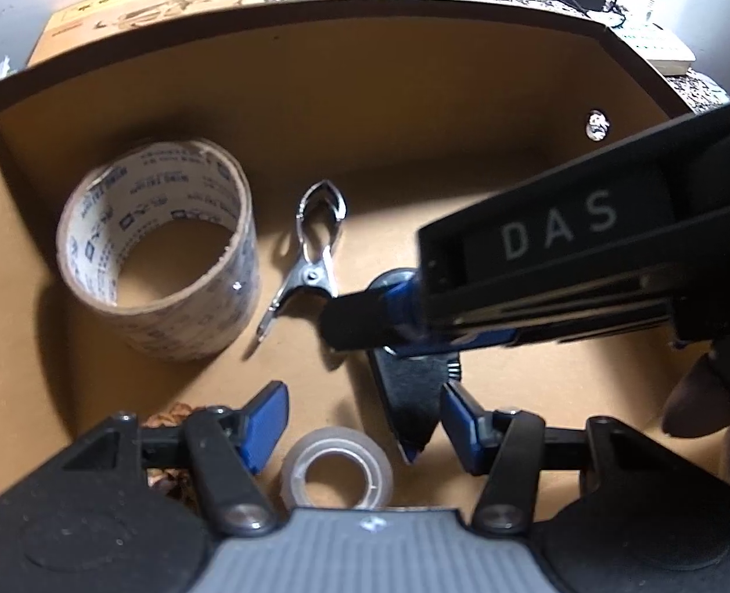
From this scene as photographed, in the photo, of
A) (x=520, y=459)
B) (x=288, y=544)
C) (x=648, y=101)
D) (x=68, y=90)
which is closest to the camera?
(x=288, y=544)

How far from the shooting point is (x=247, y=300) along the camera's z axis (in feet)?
0.560

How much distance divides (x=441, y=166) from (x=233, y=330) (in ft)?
0.503

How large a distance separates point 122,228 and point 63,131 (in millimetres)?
56

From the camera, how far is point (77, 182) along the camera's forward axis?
0.544ft

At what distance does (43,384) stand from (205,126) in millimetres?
135

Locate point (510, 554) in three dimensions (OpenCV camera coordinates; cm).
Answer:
(2.1, 3.7, 5.1)

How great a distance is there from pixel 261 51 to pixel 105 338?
14.7 cm

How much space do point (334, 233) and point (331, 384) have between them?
0.074 m

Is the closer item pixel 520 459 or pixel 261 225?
pixel 520 459

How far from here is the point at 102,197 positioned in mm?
159

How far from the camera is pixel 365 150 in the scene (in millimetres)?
220

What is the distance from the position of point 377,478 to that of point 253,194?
6.01 inches

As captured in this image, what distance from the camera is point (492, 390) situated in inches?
7.35

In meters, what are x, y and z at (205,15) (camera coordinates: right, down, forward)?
(-0.062, -0.106, 0.131)

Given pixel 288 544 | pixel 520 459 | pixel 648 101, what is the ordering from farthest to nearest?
pixel 648 101 > pixel 520 459 > pixel 288 544

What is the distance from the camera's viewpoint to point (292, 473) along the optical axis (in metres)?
0.149

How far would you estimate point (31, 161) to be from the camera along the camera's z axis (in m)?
0.143

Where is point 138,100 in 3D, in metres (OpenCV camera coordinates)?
(-0.095, -0.081, 0.149)

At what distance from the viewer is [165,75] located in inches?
5.70

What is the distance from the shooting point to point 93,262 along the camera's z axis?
0.526 feet

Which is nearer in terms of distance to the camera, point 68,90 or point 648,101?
point 68,90

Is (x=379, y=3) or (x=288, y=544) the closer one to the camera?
(x=288, y=544)
